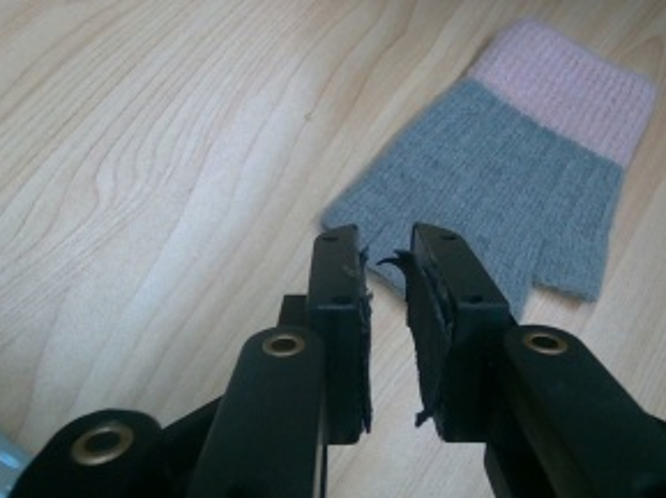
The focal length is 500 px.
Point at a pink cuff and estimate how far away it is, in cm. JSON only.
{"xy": [586, 97], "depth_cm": 24.1}
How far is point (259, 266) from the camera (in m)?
0.20
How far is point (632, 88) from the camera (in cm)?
25.1
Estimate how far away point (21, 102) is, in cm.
20.9
